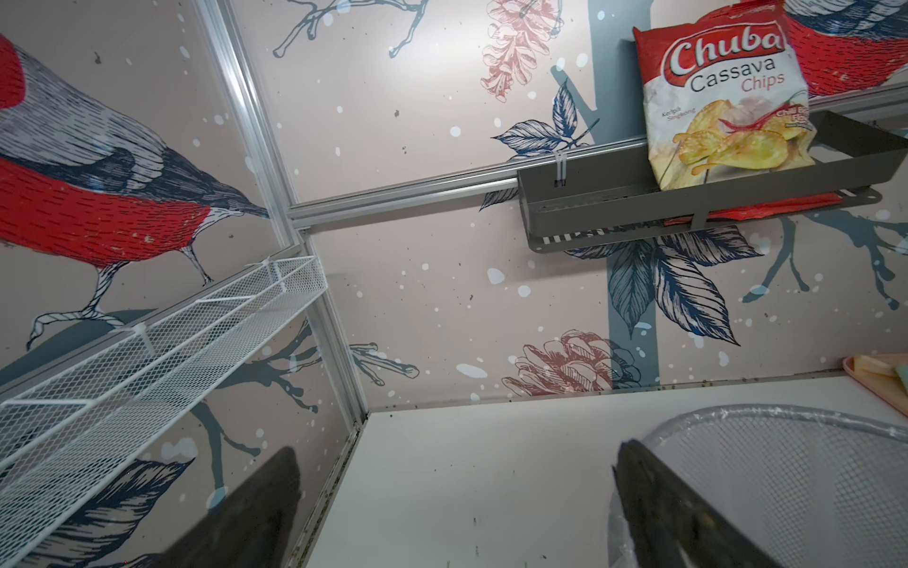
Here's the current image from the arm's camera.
What's the sideways correction so the jaws line up with the tray @ column 610, row 204? Answer: About 0.187 m to the right, I think.
How far is the tray @ column 610, row 204 beyond where the jaws currently end, along the gripper axis? Answer: Roughly 0.309 m ahead of the tips.
